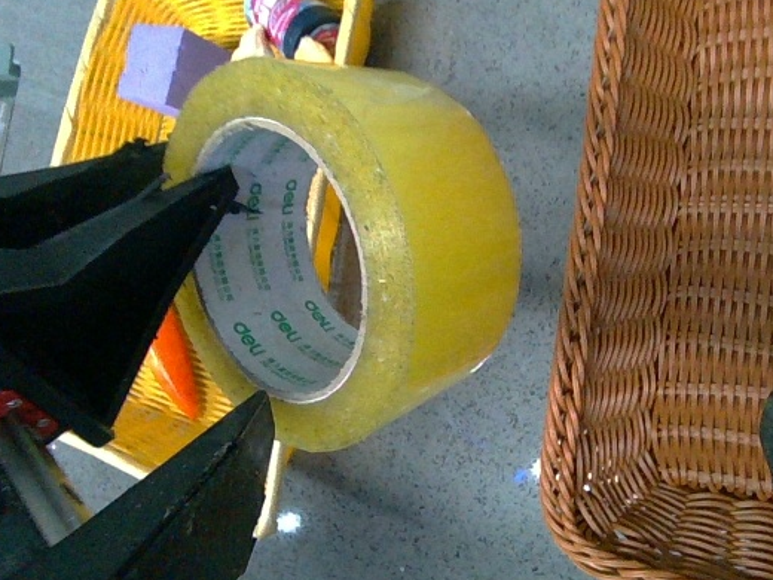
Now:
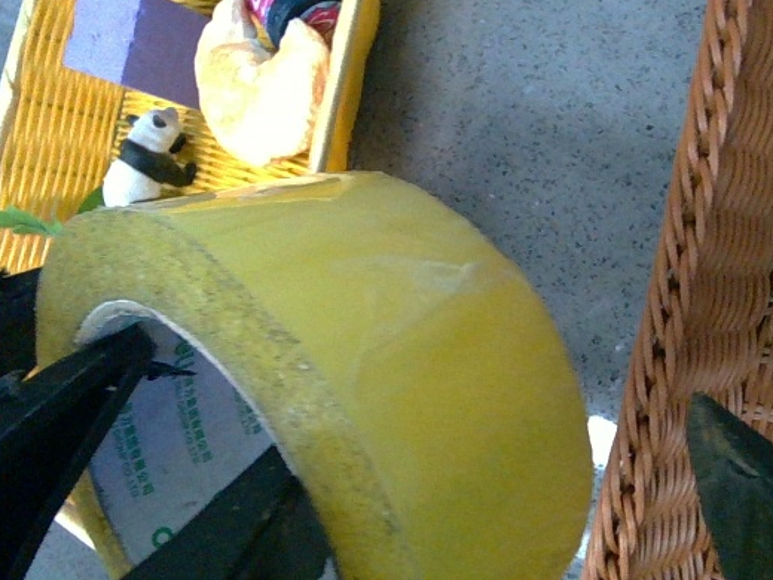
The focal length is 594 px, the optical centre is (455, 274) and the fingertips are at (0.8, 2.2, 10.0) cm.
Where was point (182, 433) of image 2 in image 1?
[250, 267]
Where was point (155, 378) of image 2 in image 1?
[236, 213]
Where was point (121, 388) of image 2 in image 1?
[218, 210]
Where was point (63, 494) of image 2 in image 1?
[186, 273]
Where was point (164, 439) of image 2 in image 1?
[239, 267]
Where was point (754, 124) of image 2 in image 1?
[645, 67]
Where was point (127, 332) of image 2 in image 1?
[222, 170]
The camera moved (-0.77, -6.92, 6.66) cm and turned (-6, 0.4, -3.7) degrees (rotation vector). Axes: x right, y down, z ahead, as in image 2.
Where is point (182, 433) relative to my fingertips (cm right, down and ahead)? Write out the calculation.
In image 1: (250, 267)
Lens distortion: small
Without the rotation = (250, 267) rotated by (6, -0.4, 3.7) degrees = (247, 191)
Shift in y = 191 - 433 = -242 px
Pixels from centre = 191 - 274 = -83 px
Depth = (focal length * move down - pixels from centre * move ahead) / shift = (594 * (-6.92) - (-83) * 6.66) / (-242) = (-4110.48 - (-552.78)) / (-242) = -3557.7 / (-242) = 14.7 cm
Right of the camera = (x - centre x) * depth / focal length = (182 - 455) * 14.7 / 594 = -6.8 cm
Down from the camera = (y - centre y) * depth / focal length = (433 - 274) * 14.7 / 594 = 3.9 cm
From the fingertips = (right, down, depth) - fingertips = (-6.8, 3.9, 14.7) - (0.8, 2.2, 10.0) = (-7.6, 1.7, 4.7) cm
If I closed now, would that point be between the fingertips? no
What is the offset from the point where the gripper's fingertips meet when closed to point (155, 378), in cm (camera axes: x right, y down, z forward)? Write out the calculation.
In image 1: (236, 213)
Lens distortion: small
Without the rotation = (236, 213) rotated by (6, -0.4, 3.7) degrees = (234, 134)
Shift in y = 134 - 378 = -244 px
Pixels from centre = 134 - 274 = -140 px
Depth = (focal length * move down - pixels from centre * move ahead) / shift = (594 * (-6.92) - (-140) * 6.66) / (-244) = (-4110.48 - (-932.4)) / (-244) = -3178.08 / (-244) = 13.0 cm
Right of the camera = (x - centre x) * depth / focal length = (155 - 455) * 13.0 / 594 = -6.6 cm
Down from the camera = (y - centre y) * depth / focal length = (378 - 274) * 13.0 / 594 = 2.3 cm
From the fingertips = (right, down, depth) - fingertips = (-6.6, 2.3, 13.0) - (0.8, 2.2, 10.0) = (-7.4, 0.1, 3.0) cm
If I closed now, would that point be between the fingertips? no
